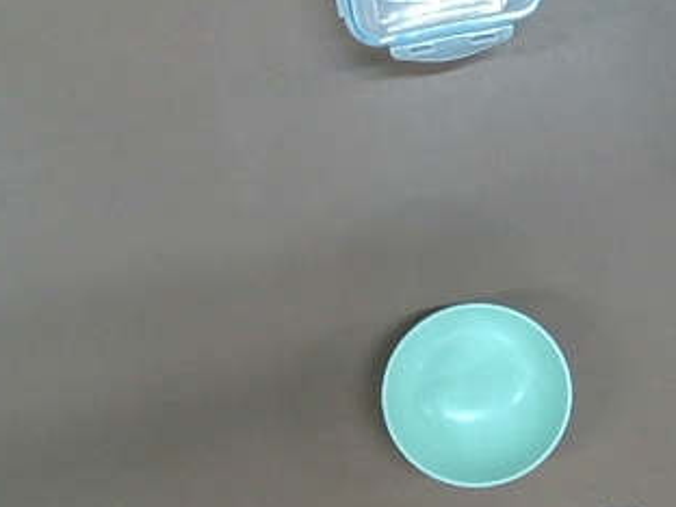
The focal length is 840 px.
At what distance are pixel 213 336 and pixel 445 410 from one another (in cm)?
18.3

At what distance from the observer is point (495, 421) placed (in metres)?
0.626

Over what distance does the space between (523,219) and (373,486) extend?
0.767 ft

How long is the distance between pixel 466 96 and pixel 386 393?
22.3 centimetres

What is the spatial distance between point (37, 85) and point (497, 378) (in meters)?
0.401

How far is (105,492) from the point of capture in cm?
67.0

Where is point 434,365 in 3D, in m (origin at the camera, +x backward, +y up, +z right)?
(-0.625, -0.083, 0.072)

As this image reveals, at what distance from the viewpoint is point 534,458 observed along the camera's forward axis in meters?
0.603

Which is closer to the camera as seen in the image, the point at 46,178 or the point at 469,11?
the point at 469,11

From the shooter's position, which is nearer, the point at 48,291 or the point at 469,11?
the point at 469,11

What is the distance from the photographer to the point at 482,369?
62.4cm

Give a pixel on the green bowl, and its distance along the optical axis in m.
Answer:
(475, 395), 0.627 m

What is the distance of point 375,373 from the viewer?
63.7 cm

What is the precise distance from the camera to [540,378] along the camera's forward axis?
0.613 metres

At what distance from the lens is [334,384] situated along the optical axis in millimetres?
642

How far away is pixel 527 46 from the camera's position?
0.592m

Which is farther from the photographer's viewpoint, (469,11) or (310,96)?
(310,96)

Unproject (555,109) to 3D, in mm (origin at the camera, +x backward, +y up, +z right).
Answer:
(-597, 105, 159)
